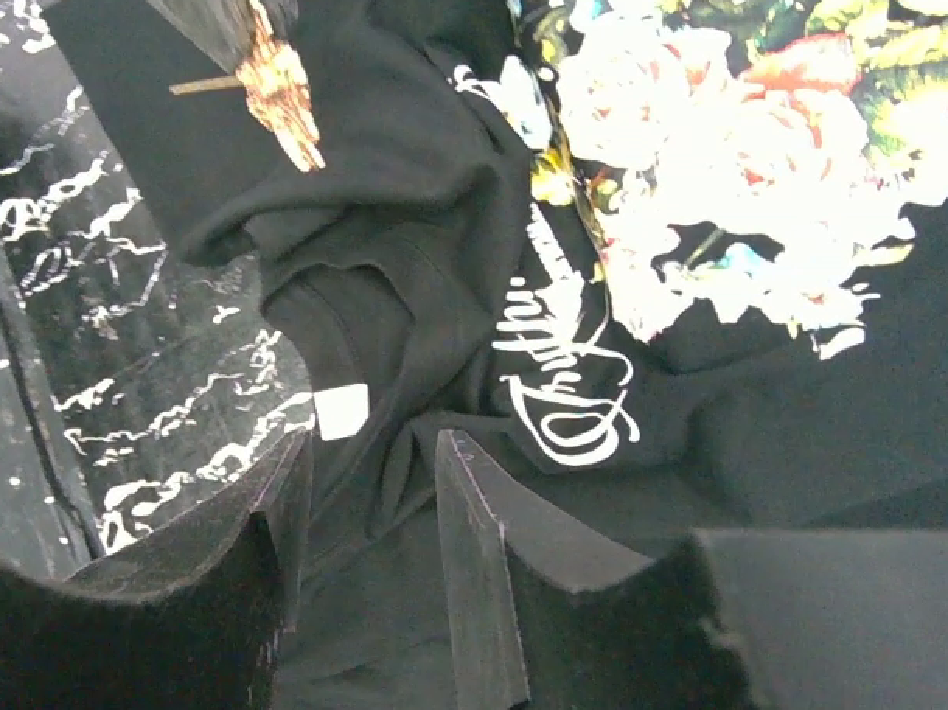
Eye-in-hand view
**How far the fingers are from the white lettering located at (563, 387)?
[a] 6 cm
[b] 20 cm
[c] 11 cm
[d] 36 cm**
b

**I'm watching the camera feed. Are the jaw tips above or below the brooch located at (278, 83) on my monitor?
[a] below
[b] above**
a

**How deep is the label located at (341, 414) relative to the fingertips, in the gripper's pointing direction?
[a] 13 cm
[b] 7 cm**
a

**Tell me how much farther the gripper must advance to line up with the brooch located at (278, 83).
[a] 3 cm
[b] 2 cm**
a

